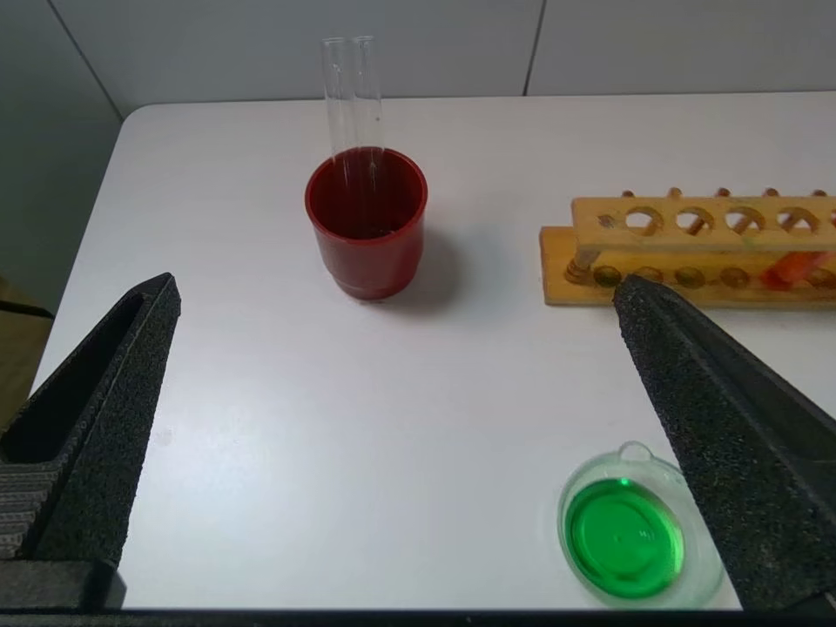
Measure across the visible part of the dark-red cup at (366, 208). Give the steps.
True span ≈ 11.0 cm
Edges: (366, 148), (366, 299)
Span in pixels = 299 - 148 = 151 px
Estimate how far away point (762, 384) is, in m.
0.087
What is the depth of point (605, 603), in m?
0.332
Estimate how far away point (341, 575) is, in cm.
35.5
